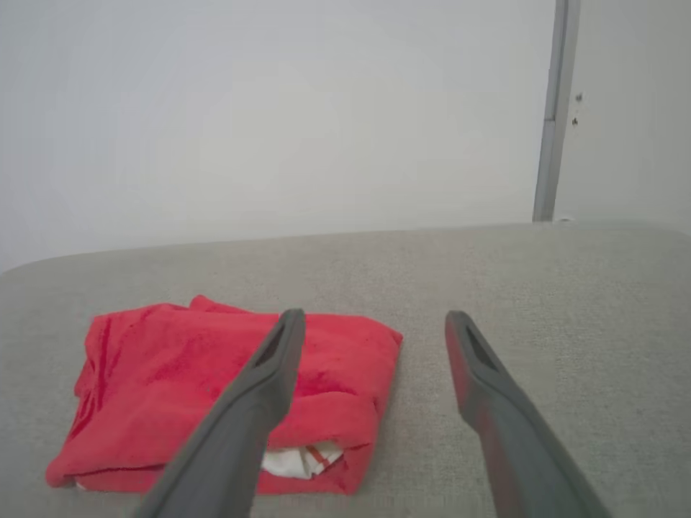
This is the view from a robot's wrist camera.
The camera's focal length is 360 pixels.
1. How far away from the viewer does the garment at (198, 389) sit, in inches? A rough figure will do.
9 inches.
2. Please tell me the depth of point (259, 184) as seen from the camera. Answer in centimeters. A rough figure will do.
66 centimeters.
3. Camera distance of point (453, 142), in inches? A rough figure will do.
22 inches.
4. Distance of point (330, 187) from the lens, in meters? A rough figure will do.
0.64 meters.
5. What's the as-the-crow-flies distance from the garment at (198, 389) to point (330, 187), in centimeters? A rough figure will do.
47 centimeters.
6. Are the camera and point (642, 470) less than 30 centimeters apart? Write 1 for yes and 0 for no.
1
